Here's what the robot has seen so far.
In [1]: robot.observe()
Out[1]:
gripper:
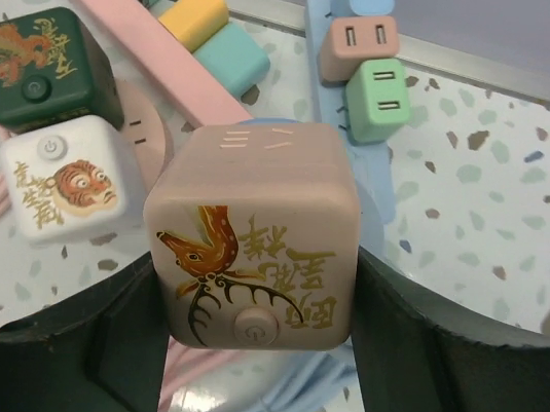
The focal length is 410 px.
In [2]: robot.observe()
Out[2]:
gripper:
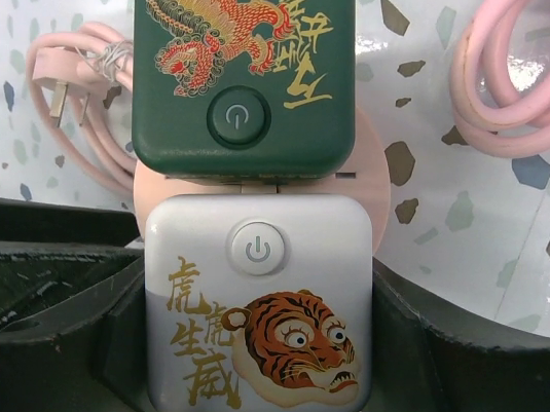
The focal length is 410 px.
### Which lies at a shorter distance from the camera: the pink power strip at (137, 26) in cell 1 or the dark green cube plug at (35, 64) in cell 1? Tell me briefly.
The dark green cube plug, it seems.

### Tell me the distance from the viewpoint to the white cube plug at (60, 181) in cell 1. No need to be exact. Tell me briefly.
20 centimeters or so.

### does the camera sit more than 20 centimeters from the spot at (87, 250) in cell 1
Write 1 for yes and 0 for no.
1

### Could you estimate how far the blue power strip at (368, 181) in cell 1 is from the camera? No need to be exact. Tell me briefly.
27 centimeters.

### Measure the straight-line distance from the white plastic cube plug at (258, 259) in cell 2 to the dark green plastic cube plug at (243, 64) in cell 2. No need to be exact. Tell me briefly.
Around 5 centimeters, point to point.

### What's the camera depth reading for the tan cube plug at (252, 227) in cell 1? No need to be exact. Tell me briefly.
10 centimeters from the camera.

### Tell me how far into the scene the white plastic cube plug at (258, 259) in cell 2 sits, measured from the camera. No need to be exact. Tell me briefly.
It's 10 centimeters away.

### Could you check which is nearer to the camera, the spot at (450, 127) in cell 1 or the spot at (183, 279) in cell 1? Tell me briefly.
The spot at (183, 279) in cell 1 is in front.

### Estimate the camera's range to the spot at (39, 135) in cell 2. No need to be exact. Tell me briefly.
29 centimeters or so.

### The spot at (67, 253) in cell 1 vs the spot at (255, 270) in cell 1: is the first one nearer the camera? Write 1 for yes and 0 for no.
0

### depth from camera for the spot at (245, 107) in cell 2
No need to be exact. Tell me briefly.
Estimated at 9 centimeters.

